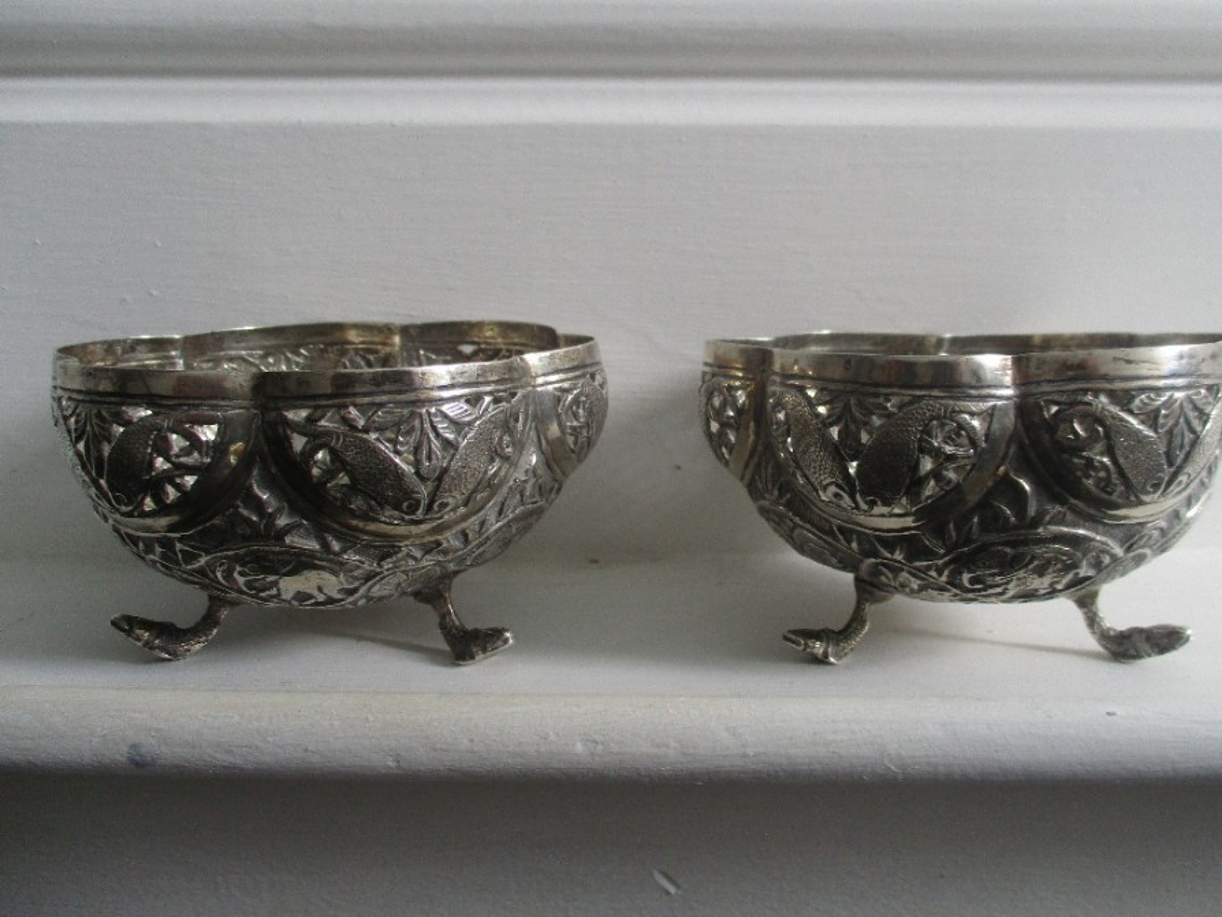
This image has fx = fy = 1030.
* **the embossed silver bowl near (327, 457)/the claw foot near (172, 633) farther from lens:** the claw foot
